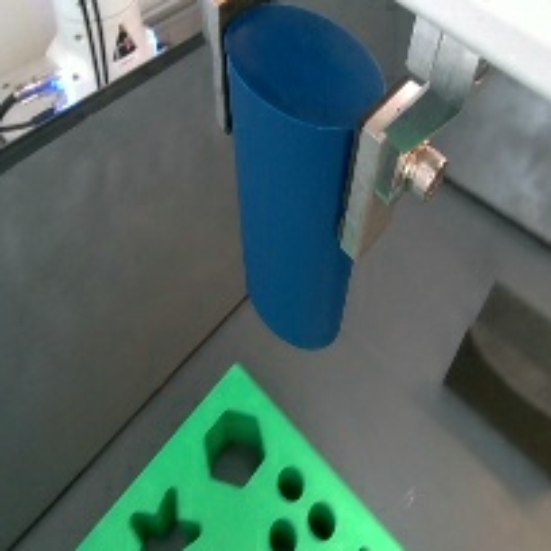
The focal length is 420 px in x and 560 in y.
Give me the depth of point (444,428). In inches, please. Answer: 16.7 inches
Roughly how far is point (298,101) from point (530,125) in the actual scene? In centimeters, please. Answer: 55.5 centimeters
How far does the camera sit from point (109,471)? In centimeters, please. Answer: 39.7 centimeters
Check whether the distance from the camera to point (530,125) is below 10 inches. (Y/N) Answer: N
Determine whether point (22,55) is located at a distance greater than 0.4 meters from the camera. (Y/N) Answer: Y
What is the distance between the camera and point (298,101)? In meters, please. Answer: 0.119 meters
